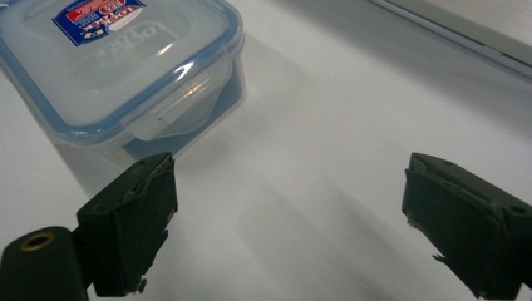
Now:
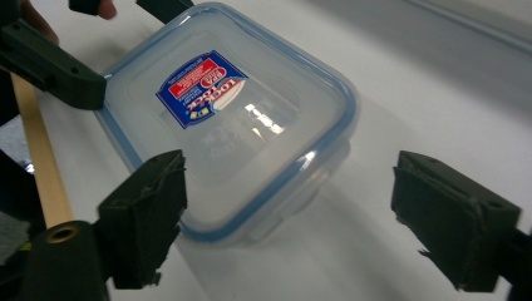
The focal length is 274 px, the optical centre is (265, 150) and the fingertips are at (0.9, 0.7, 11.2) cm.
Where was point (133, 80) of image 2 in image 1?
[30, 9]
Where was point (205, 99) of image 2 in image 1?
[101, 23]
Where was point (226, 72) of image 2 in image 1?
[125, 1]
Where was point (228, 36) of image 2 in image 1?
out of view
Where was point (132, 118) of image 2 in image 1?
[23, 40]
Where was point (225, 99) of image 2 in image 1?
[121, 22]
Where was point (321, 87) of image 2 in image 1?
[210, 13]
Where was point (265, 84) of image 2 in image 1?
[160, 11]
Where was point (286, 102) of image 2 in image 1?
[177, 24]
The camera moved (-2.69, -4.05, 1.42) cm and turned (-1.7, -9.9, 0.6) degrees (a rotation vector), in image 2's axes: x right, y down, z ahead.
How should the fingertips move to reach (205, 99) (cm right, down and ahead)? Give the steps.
Match in image 1: (101, 23)
Lens distortion: small
Corrected for the turn = (101, 23) rotated by (1.7, 9.9, -0.6) degrees = (157, 25)
Parallax in y = 25 - 99 = -74 px
Pixels from centre = 25 - 150 = -125 px
Depth = (focal length * move down - pixels from centre * move ahead) / parallax = (274 * (-4.05) - (-125) * 1.42) / (-74) = (-1109.7 - (-177.5)) / (-74) = -932.2 / (-74) = 12.6 cm
Right of the camera = (x - centre x) * depth / focal length = (205 - 265) * 12.6 / 274 = -2.8 cm
Down from the camera = (y - centre y) * depth / focal length = (99 - 150) * 12.6 / 274 = -2.3 cm
Offset = (right, down, depth) - fingertips = (-2.8, -2.3, 12.6) - (0.9, 0.7, 11.2) = (-3.7, -3.0, 1.4) cm
Between the fingers? no
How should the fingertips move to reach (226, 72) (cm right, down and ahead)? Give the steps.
Match in image 1: (125, 1)
Lens distortion: small
Corrected for the turn = (125, 1) rotated by (1.7, 9.9, -0.6) degrees = (177, 2)
Parallax in y = 2 - 72 = -70 px
Pixels from centre = 2 - 150 = -148 px
Depth = (focal length * move down - pixels from centre * move ahead) / parallax = (274 * (-4.05) - (-148) * 1.42) / (-70) = (-1109.7 - (-210.16)) / (-70) = -899.54 / (-70) = 12.9 cm
Right of the camera = (x - centre x) * depth / focal length = (226 - 265) * 12.9 / 274 = -1.8 cm
Down from the camera = (y - centre y) * depth / focal length = (72 - 150) * 12.9 / 274 = -3.7 cm
Offset = (right, down, depth) - fingertips = (-1.8, -3.7, 12.9) - (0.9, 0.7, 11.2) = (-2.7, -4.4, 1.7) cm
Between the fingers? no
